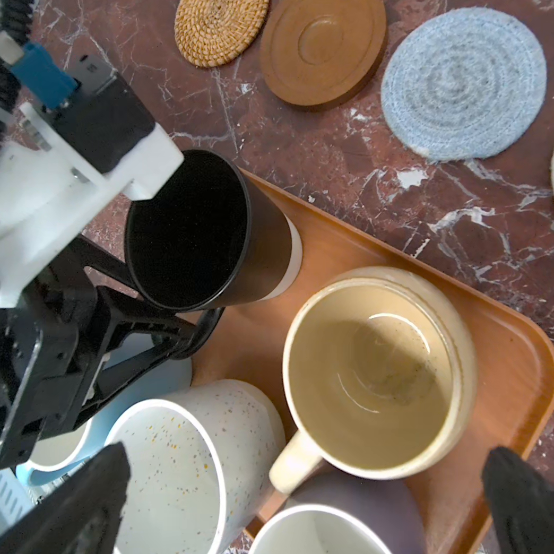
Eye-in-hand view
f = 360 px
Q: Is the tray at column 516, row 356 within a radius of 40 cm around the gripper fingertips? Answer in JSON.
A: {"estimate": true}
Q: Is the brown coaster at column 322, row 39 within a radius of 20 cm around the gripper fingertips? Answer in JSON.
A: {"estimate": false}
Q: Is the rattan coaster at column 222, row 11 within a radius of 68 cm around the gripper fingertips? Answer in JSON.
A: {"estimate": true}
Q: Is the blue-grey coaster at column 462, row 84 within a radius of 20 cm around the gripper fingertips? Answer in JSON.
A: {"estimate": false}
Q: Is the cream-yellow cup at column 378, row 372 within a radius of 38 cm around the gripper fingertips? Answer in JSON.
A: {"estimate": true}
